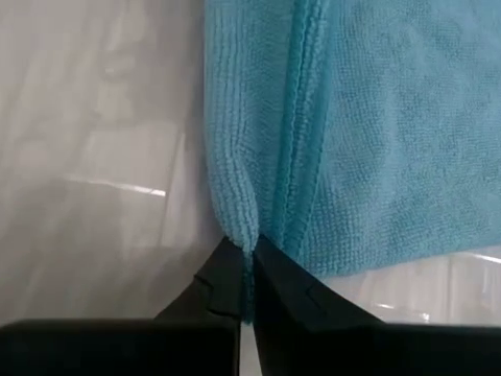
Q: I need to center on the towel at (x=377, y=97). Shift left or right?
A) right B) left
A: A
Q: I want to know how far the towel is from the camera.
A) 0.25 m B) 0.14 m C) 0.45 m
A: B
